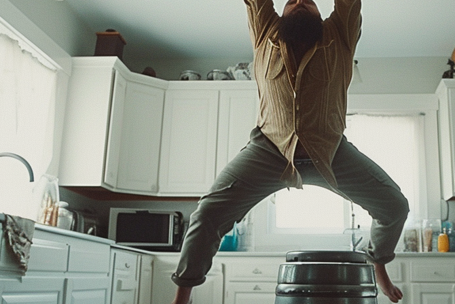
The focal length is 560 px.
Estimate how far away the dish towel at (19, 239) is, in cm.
228.5
